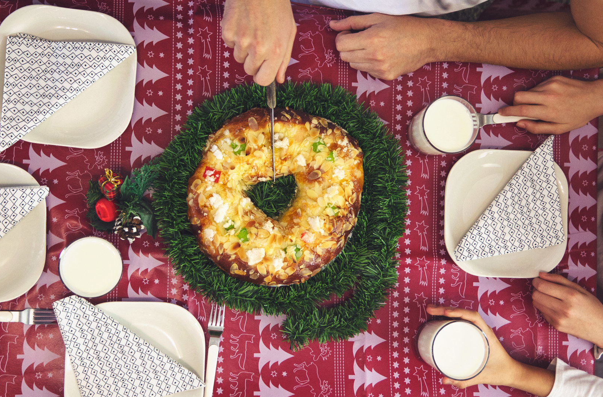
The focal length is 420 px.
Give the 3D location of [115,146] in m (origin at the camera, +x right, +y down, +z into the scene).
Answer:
(-0.41, -0.11, 0.90)

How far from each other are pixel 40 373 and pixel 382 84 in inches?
38.4

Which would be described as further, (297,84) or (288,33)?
(297,84)

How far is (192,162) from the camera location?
33.8 inches

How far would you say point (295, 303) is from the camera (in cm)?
87

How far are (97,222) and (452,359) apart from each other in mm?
793

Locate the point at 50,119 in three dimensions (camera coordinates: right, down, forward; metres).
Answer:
(-0.53, -0.16, 0.86)

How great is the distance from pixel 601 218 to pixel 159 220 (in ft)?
3.89

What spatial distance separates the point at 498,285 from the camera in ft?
3.19

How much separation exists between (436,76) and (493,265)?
0.45 m

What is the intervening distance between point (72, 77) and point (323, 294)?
0.68 metres

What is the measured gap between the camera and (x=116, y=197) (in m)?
0.85

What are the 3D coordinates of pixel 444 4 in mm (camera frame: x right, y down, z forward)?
(300, -408, 915)

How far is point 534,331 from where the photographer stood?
3.20 ft

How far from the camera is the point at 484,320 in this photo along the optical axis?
959 millimetres

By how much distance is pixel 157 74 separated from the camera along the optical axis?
920 mm

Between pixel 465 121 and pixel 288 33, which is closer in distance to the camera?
pixel 288 33

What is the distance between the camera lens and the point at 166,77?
92cm

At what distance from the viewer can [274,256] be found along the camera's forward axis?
2.65 feet

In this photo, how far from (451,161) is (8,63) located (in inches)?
37.5
